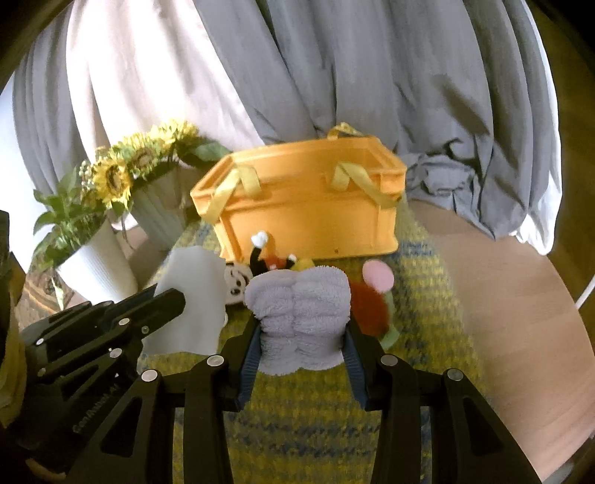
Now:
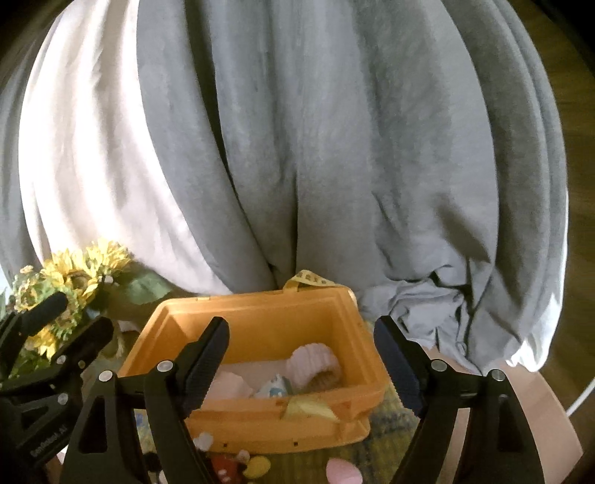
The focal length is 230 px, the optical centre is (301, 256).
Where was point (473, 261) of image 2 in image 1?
[478, 136]
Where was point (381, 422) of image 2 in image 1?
[408, 245]
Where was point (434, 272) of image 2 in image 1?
[448, 146]
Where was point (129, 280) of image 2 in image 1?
[196, 144]
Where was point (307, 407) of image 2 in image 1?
[348, 167]
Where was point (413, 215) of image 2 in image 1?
[424, 93]
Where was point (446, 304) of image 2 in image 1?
[459, 171]
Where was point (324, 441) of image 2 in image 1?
[360, 249]
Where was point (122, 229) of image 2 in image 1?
[191, 109]
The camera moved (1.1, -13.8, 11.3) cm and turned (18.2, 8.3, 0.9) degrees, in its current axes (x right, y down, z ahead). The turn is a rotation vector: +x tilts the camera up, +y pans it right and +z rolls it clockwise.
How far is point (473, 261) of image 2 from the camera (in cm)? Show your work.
In image 1: (478, 136)
Lens distortion: too large to triangulate
Depth by eye ≈ 30.3 cm
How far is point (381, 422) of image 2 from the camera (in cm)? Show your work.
In image 1: (408, 245)
Lens distortion: too large to triangulate
Depth by eye ≈ 24.6 cm
